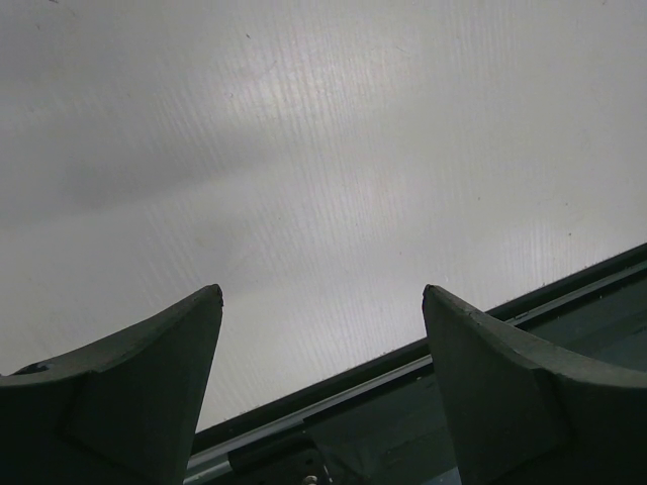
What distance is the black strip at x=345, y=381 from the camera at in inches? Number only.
12.1
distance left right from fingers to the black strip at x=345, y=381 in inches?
right by 0.6
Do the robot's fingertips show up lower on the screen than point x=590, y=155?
yes
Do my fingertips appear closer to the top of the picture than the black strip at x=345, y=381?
yes
